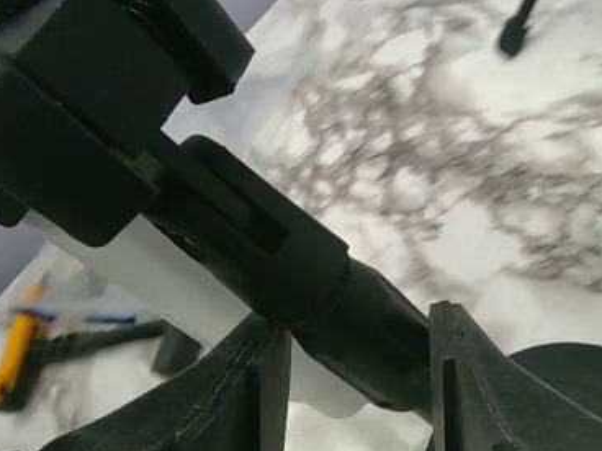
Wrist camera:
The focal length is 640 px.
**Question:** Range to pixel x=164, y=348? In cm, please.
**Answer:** 40.6 centimeters

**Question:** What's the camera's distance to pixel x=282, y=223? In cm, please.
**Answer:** 12.9 centimeters

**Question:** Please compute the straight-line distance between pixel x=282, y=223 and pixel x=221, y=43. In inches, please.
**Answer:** 1.4 inches

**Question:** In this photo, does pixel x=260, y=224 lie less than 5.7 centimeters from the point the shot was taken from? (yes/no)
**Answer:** No

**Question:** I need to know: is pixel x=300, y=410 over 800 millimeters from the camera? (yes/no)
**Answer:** No

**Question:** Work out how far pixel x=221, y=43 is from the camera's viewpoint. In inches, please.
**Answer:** 4.8 inches

